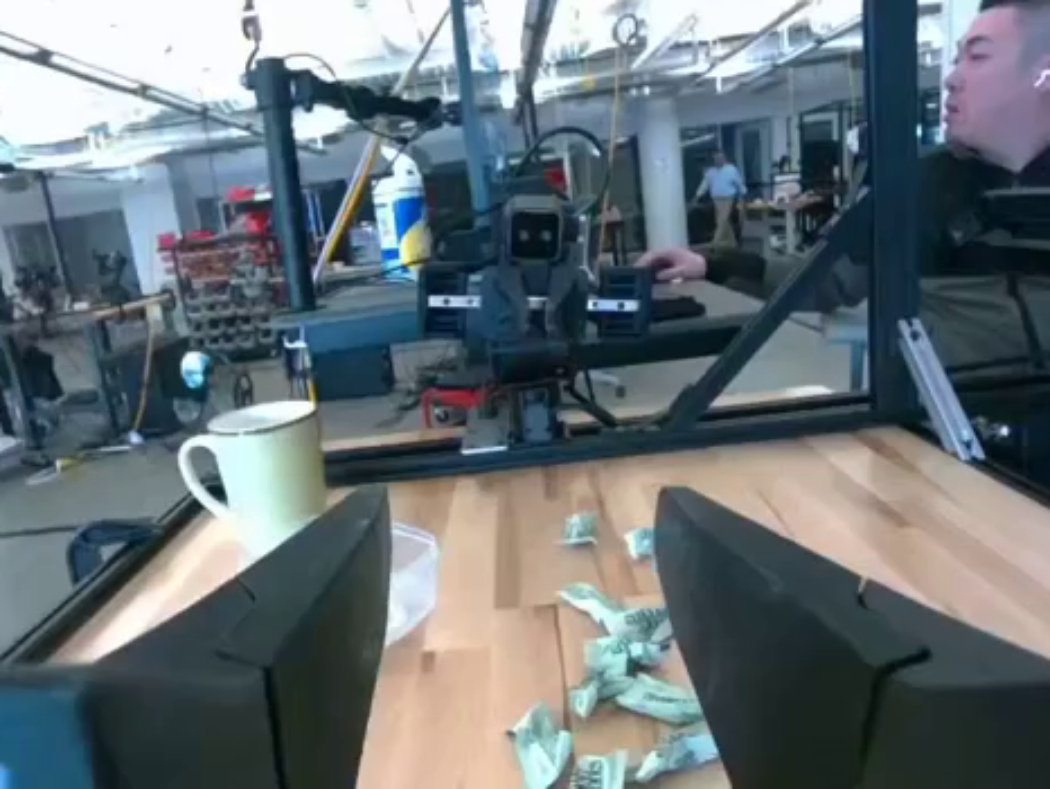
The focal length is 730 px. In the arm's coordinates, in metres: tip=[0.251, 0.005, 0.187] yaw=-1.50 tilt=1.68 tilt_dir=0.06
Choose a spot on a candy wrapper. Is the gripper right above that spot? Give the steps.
Candy wrapper: pixel (539, 742)
Where the gripper would land: below the image
Gap right in the image ~ 0.000 m
Gap up in the image ~ 0.158 m
Image right, in the arm's axes = (cos(yaw), sin(yaw)) = (cos(-1.50), sin(-1.50)) = (0.071, -0.997)
Image up, in the arm's axes = (-sin(yaw), cos(yaw)) = (0.997, 0.071)
Move = gap right * image right + gap up * image up = 0.000 * (0.071, -0.997) + 0.158 * (0.997, 0.071) = (0.158, 0.011) m
New position = tip + move = (0.251, 0.005) + (0.158, 0.011) = (0.409, 0.016) m
Distance to move = sqrt(0.158**2 + 0.011**2) = 0.158 m
Lined up (within 0.02 m)? 0.158 >= 0.02, so no
